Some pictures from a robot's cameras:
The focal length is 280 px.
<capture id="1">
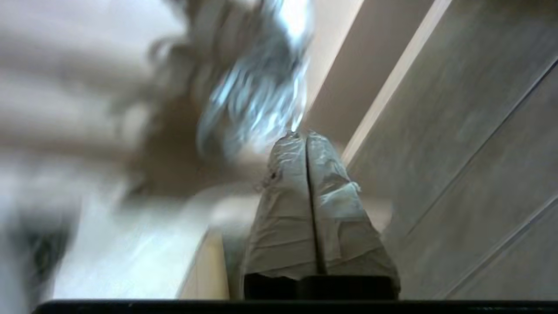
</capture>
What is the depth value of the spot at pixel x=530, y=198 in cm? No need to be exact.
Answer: 26 cm.
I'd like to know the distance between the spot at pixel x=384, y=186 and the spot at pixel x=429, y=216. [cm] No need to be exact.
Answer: 7 cm.
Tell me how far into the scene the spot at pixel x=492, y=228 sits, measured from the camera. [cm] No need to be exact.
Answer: 29 cm.
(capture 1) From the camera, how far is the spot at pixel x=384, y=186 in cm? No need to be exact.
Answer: 39 cm.
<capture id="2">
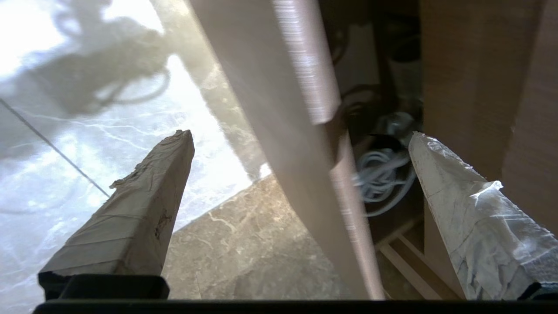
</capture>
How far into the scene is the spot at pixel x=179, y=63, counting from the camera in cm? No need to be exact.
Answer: 56 cm.
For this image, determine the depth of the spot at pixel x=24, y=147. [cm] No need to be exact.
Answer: 51 cm.
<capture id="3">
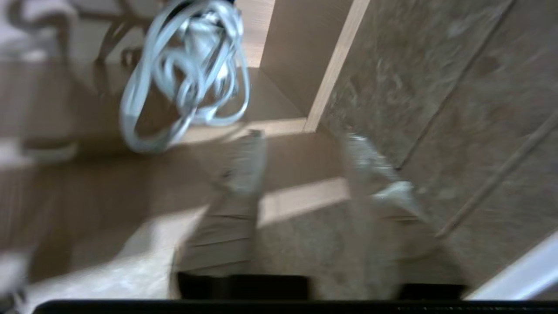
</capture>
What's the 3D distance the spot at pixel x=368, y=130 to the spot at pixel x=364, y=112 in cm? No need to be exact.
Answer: 2 cm.
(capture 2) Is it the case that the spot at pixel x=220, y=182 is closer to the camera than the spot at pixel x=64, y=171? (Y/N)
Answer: N.
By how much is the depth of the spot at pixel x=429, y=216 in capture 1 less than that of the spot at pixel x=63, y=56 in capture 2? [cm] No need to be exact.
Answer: 13 cm.
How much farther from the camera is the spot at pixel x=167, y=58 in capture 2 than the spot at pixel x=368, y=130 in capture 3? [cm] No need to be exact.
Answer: 20 cm.
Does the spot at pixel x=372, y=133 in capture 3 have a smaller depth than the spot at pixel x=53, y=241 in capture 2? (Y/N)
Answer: Y.
